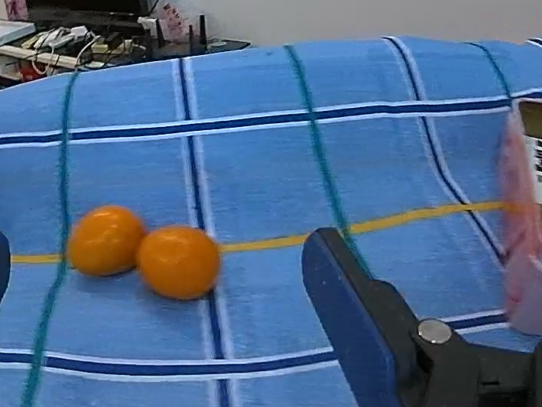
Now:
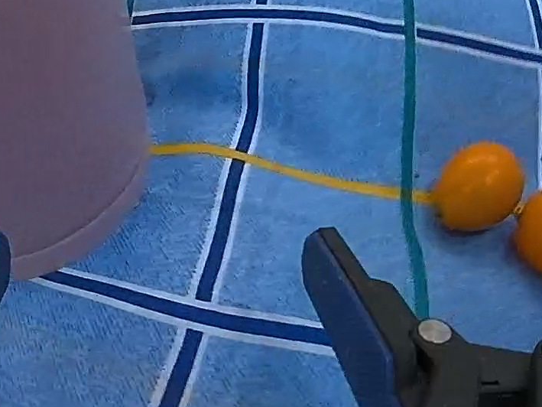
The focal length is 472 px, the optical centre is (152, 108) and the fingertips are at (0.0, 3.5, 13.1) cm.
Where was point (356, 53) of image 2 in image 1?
[24, 162]
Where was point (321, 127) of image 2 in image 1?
[4, 219]
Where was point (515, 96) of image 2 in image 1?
[161, 163]
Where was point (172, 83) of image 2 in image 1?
out of view
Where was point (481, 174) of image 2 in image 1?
[100, 231]
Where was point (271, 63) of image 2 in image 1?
out of view
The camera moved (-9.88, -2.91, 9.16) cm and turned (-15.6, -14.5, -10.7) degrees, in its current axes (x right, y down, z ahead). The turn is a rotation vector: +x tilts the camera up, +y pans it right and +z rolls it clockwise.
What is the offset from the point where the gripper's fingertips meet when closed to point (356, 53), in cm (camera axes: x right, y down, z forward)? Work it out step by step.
Match in image 1: (24, 162)
Lens distortion: too large to triangulate
Depth: about 20.5 cm
Right of the camera: about 9.6 cm
Down from the camera: about -2.6 cm
Offset = (right, down, depth) - fingertips = (9.6, -2.6, 20.5) - (0.0, 3.5, 13.1) = (9.6, -6.1, 7.4) cm
Between the fingers? no
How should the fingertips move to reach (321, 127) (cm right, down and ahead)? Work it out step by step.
Match in image 1: (4, 219)
Lens distortion: too large to triangulate
Depth: about 20.3 cm
Right of the camera: about 7.6 cm
Down from the camera: about 0.8 cm
Offset = (right, down, depth) - fingertips = (7.6, 0.8, 20.3) - (0.0, 3.5, 13.1) = (7.6, -2.7, 7.2) cm
Between the fingers? no
